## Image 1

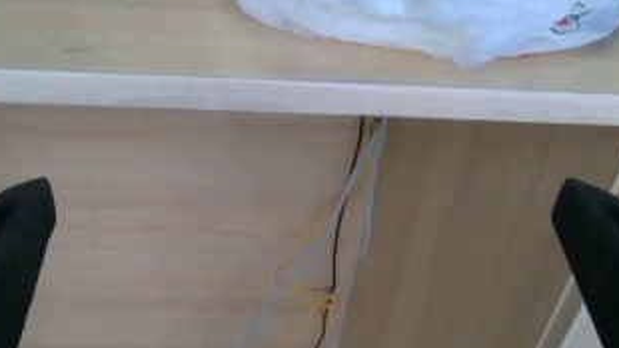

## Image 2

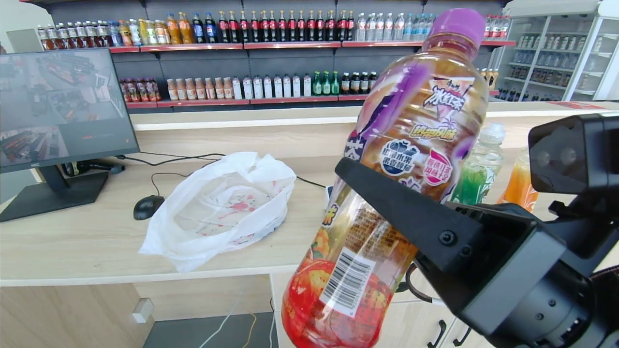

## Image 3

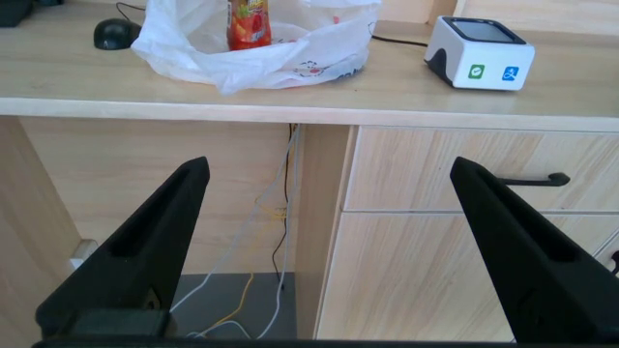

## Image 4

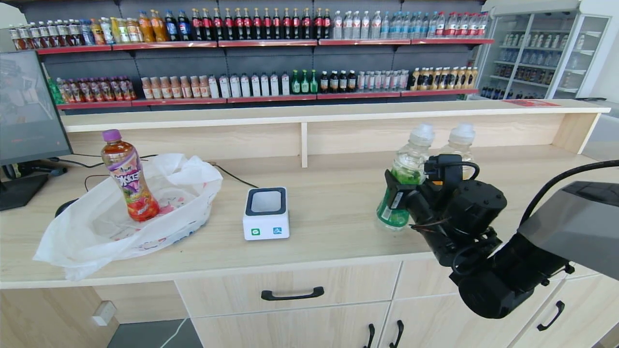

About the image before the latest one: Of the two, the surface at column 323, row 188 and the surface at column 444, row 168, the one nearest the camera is the surface at column 444, row 168.
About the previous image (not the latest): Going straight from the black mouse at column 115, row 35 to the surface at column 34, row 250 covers 78.5 cm.
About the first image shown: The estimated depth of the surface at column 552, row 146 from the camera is 52.7 cm.
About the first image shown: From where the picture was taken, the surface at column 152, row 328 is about 111.7 cm away.
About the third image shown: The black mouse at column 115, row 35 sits 46.4 cm from the camera.
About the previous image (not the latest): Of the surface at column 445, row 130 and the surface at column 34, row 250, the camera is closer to the surface at column 445, row 130.
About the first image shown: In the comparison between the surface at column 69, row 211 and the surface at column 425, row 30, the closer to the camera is the surface at column 425, row 30.
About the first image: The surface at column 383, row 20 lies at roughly 36.5 cm from the camera.
